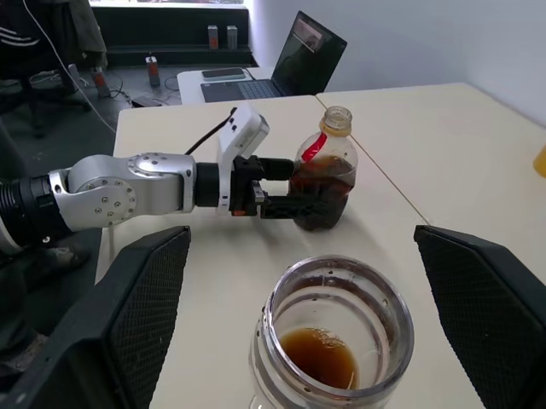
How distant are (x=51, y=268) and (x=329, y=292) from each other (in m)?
1.268

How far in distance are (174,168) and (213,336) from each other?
0.531ft

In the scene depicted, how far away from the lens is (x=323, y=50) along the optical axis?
2.963 ft

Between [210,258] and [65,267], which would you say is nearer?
[210,258]

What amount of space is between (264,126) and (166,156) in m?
0.102

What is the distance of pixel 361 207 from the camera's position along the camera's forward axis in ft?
1.461

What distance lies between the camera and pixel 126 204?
30.9cm

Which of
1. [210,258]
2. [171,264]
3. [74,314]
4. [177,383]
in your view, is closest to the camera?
[74,314]

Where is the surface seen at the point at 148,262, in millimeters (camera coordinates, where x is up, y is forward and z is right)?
(-12, 72, -26)

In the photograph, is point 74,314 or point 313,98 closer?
point 74,314

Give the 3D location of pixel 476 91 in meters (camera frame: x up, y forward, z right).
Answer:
(0.270, 0.776, 0.484)

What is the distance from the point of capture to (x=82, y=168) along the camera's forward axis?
0.970 feet

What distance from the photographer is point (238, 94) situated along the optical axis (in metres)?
1.118

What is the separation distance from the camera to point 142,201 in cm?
31.9

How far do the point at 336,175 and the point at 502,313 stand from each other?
297 mm

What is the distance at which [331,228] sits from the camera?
0.411 meters

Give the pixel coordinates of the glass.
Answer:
[319, 356]

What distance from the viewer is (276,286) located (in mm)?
152
